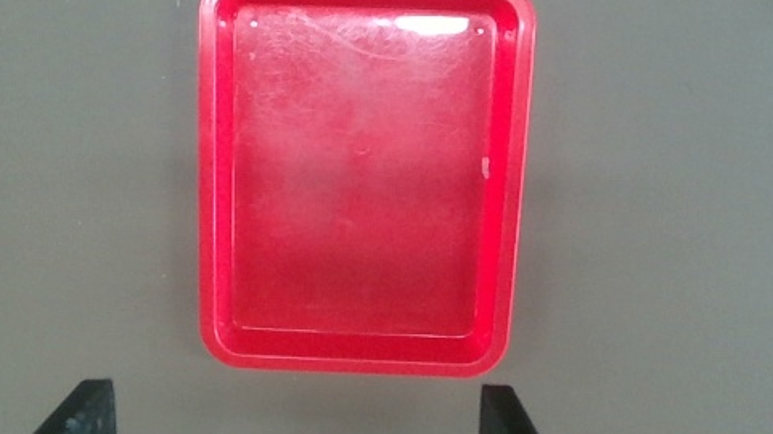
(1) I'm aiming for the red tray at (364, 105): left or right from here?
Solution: Right.
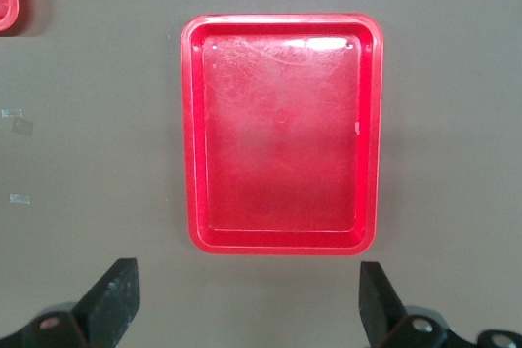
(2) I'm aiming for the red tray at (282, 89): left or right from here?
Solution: Right.
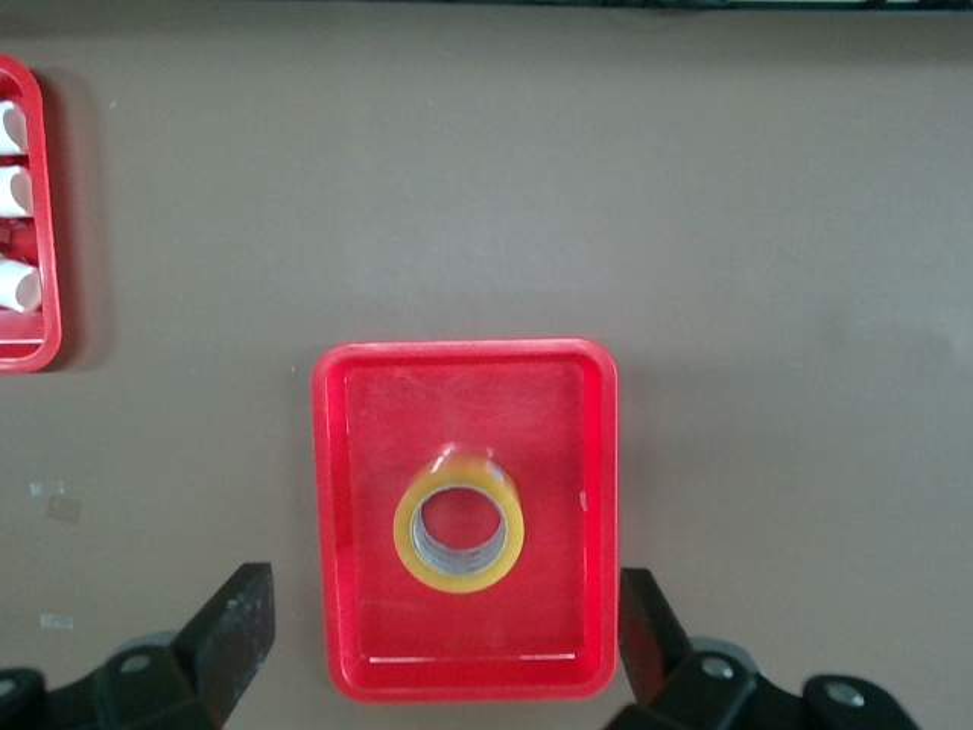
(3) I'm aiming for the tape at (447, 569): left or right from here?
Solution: Left.
